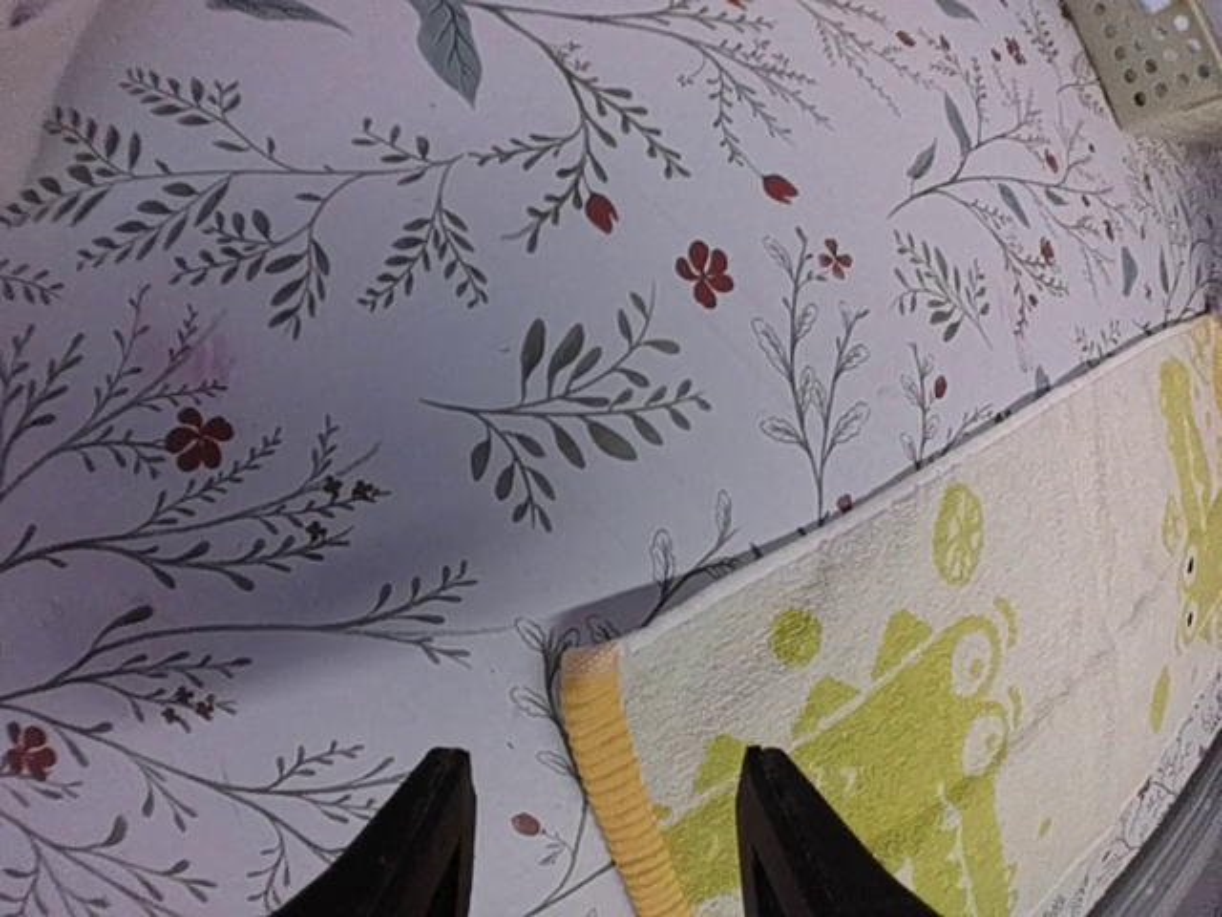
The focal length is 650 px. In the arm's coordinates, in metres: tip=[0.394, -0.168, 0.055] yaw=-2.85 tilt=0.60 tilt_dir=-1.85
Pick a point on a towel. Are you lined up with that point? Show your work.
Towel: pixel (982, 658)
Where the gripper would land if it went straight down: (528, 686)
Error right in the image: about 0.158 m
Error up in the image: about -0.016 m, ignoring height (the point only appears above the landing spot because of the viewpoint)
Image right, in the arm's axes = (cos(yaw), sin(yaw)) = (cos(-2.85), sin(-2.85)) = (-0.958, -0.287)
Image up, in the arm's axes = (-sin(yaw), cos(yaw)) = (0.287, -0.958)
Move = error right * image right + error up * image up = 0.158 * (-0.958, -0.287) + (-0.016) * (0.287, -0.958) = (-0.156, -0.030) m
New position = tip + move = (0.394, -0.168) + (-0.156, -0.030) = (0.238, -0.198) m
Distance to move = sqrt((-0.156)^2 + (-0.030)^2) = 0.159 m
Lined up (within 0.02 m)? 0.159 >= 0.02, so no
